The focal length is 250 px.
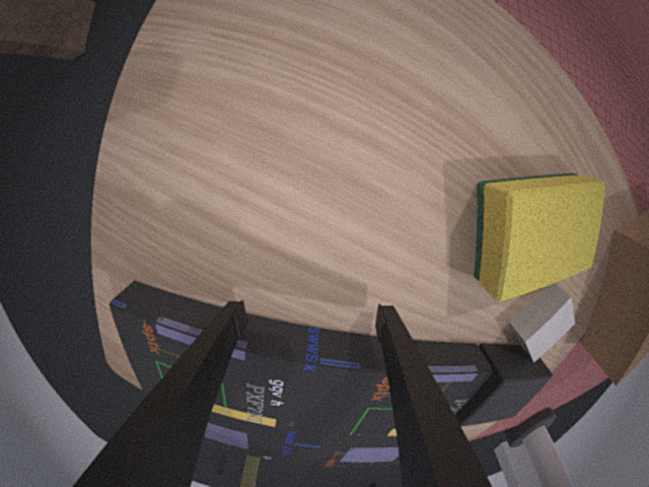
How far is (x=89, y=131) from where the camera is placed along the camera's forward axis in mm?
628

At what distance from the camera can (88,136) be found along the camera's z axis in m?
0.636

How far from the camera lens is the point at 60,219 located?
2.523ft

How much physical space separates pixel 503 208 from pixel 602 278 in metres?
0.197

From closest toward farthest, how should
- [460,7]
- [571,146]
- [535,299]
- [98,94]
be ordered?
[460,7] < [571,146] < [535,299] < [98,94]

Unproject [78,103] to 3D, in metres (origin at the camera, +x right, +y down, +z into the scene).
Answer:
(-1.039, -0.589, 0.576)

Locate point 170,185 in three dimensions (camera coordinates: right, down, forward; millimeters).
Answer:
(-80, -30, 112)

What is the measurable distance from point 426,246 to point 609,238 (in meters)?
0.196

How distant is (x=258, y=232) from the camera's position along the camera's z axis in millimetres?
121

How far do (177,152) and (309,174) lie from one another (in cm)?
6.9

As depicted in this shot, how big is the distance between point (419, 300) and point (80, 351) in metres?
2.343

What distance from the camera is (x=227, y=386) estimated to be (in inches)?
4.99

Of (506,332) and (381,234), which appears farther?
(506,332)

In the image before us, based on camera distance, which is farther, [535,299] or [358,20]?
[535,299]

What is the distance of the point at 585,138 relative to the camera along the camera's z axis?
3.60 inches

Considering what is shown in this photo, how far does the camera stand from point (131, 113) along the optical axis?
3.80 inches

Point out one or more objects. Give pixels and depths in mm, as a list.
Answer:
- book (289, 380): 122 mm
- block (504, 385): 113 mm
- sponge (535, 231): 88 mm

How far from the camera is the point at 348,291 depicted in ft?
0.436
